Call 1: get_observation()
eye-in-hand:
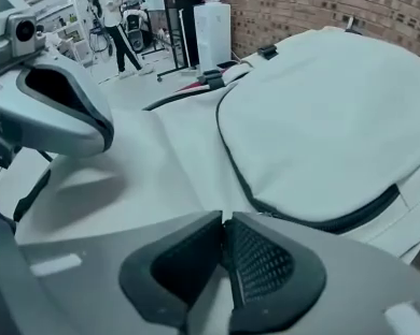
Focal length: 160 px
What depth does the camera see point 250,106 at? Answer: 18.2 centimetres
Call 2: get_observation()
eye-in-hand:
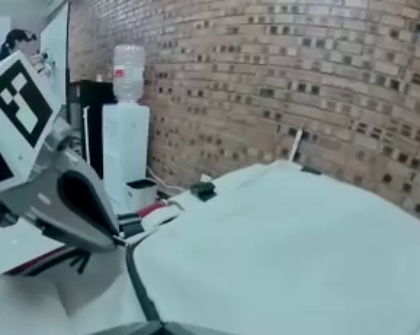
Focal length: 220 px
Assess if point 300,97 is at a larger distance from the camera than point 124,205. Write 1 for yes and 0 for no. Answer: 0
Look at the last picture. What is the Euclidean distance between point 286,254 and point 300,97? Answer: 116.2 centimetres
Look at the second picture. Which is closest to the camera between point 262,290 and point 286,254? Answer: point 262,290
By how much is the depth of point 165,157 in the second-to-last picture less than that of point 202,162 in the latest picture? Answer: 144.1 centimetres
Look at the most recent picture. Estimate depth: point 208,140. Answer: 156.8 centimetres
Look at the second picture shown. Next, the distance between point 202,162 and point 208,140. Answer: 16.7 centimetres
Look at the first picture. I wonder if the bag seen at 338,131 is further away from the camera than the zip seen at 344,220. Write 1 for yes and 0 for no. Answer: 1
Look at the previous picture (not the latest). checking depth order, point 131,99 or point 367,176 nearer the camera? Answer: point 367,176
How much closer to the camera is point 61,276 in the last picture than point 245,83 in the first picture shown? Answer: 4.2 centimetres
